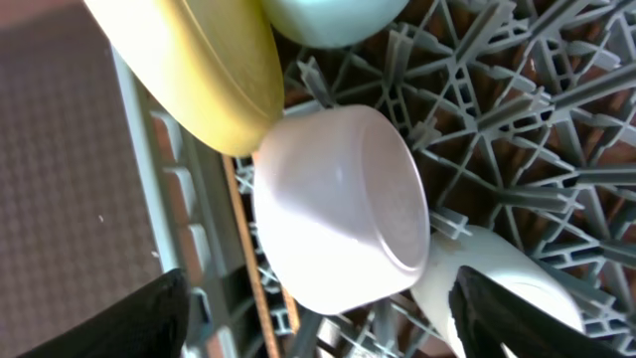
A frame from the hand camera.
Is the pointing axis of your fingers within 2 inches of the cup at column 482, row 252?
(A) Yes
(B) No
B
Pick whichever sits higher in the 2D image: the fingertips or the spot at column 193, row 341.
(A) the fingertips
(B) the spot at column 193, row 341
A
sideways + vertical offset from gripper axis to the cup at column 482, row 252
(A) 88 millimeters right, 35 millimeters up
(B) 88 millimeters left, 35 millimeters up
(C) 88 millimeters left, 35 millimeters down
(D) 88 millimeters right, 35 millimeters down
D
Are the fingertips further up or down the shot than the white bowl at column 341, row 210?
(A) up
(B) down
B
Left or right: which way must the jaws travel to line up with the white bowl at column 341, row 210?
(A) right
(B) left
A
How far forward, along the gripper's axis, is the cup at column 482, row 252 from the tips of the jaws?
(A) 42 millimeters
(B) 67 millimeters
B
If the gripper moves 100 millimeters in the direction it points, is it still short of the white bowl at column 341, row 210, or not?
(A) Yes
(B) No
B
